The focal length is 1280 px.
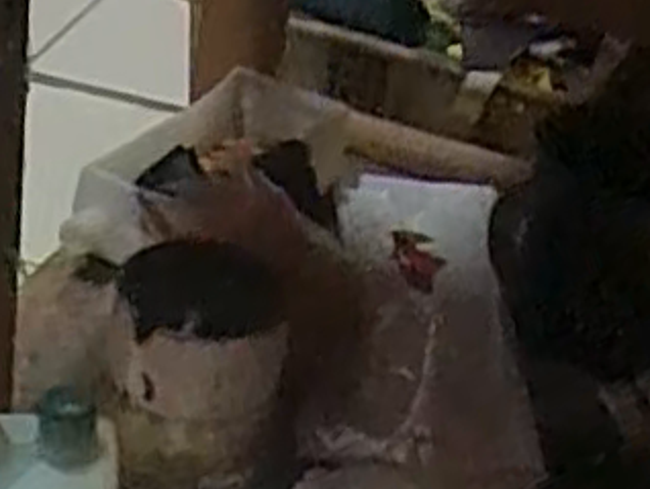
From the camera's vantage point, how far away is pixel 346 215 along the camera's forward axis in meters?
0.851

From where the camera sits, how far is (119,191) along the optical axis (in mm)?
720

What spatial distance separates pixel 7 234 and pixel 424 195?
373mm

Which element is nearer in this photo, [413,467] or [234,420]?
[234,420]

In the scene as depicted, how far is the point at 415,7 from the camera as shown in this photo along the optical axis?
106.3 cm

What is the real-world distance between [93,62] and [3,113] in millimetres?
960

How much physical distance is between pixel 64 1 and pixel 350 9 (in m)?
0.470

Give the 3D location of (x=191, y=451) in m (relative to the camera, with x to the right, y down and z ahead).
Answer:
(-0.061, 0.093, 0.582)

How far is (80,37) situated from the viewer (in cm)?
139.7

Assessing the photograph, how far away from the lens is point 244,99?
0.842 m

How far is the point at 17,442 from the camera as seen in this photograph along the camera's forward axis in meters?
0.521

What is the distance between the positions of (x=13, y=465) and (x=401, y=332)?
274 mm

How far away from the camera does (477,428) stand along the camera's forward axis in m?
0.657

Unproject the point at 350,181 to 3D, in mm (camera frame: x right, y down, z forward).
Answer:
(17, -43, 869)

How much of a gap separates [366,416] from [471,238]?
17.4 cm

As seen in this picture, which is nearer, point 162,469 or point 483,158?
point 162,469

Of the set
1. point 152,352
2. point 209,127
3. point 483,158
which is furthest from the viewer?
point 483,158

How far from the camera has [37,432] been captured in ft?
1.717

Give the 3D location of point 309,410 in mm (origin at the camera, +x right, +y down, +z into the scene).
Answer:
(-8, 84, 655)

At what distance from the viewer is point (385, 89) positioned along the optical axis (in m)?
1.019

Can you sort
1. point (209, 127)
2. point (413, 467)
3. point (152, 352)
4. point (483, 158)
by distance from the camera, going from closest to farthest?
point (152, 352) < point (413, 467) < point (209, 127) < point (483, 158)

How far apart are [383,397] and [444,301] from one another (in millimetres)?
87
